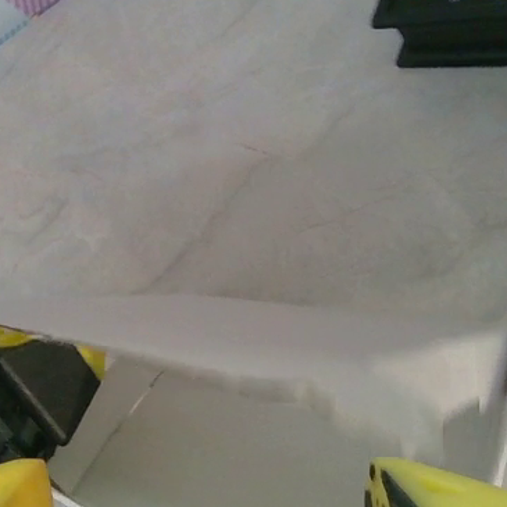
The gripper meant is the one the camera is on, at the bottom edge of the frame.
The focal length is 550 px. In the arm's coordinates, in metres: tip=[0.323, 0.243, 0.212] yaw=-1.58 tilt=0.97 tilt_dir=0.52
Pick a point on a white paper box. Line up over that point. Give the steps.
White paper box: pixel (239, 417)
Spot straight below the gripper: (472, 474)
Error right in the image ≈ -0.122 m
Error up in the image ≈ 0.033 m
Image right, in the arm's axes = (cos(yaw), sin(yaw)) = (cos(-1.58), sin(-1.58)) = (-0.009, -1.000)
Image up, in the arm's axes = (-sin(yaw), cos(yaw)) = (1.000, -0.009)
Move = error right × image right + error up × image up = -0.122 × (-0.009, -1.000) + 0.033 × (1.000, -0.009) = (0.034, 0.122) m
New position = tip + move = (0.323, 0.243) + (0.034, 0.122) = (0.357, 0.365) m
Distance to move = √(0.034² + 0.122²) = 0.127 m
Lined up before the move (within 0.02 m)? 0.127 ≥ 0.02, so no
